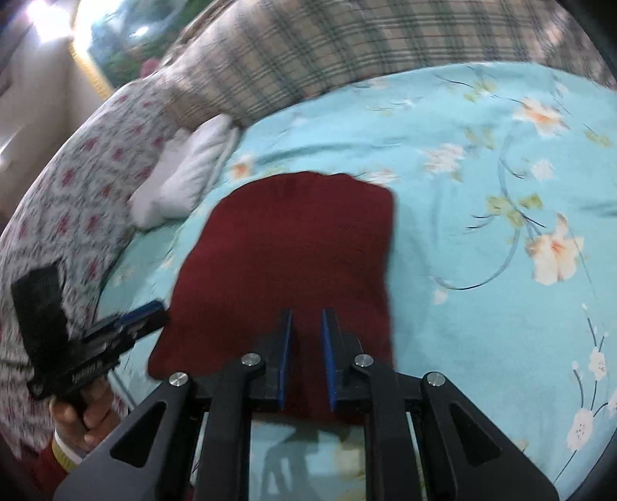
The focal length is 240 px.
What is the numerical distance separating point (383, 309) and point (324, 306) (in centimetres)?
4.0

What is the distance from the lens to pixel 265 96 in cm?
48.7

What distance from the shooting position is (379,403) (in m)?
0.055

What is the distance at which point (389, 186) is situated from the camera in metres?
0.264

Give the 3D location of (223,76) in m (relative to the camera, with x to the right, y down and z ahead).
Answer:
(-0.211, -0.453, 0.456)

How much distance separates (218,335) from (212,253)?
0.283 ft

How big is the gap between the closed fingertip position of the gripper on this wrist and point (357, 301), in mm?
39

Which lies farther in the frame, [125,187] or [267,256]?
[125,187]

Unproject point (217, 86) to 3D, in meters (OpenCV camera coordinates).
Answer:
(-0.233, -0.444, 0.481)

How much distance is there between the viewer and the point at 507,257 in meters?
0.143

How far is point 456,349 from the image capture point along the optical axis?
13.3 centimetres

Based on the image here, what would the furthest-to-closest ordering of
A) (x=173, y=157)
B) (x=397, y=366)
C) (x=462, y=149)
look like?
1. (x=173, y=157)
2. (x=462, y=149)
3. (x=397, y=366)

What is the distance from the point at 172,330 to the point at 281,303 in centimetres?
11.3

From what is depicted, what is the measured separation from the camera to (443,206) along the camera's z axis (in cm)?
21.7

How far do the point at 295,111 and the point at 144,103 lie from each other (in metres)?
0.542

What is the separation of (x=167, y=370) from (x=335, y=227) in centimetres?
19.2

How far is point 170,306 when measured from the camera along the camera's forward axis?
20.3cm

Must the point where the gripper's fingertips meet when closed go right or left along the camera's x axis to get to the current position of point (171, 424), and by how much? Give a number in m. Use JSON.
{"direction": "left", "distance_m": 0.038}

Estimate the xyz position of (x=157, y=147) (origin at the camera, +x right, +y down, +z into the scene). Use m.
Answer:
(-0.496, -0.358, 0.624)

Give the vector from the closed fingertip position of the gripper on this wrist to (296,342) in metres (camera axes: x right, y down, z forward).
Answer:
(-0.007, 0.019, 0.011)

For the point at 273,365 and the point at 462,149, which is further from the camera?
the point at 462,149

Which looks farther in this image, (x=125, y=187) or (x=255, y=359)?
(x=125, y=187)

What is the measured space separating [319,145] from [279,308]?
0.310 meters

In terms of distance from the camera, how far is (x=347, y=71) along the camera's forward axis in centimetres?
38.6

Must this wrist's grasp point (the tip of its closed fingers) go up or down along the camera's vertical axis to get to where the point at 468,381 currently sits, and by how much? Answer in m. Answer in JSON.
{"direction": "down", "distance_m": 0.048}

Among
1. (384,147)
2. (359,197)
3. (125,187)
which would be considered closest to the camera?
(359,197)

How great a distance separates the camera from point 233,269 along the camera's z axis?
18.8cm
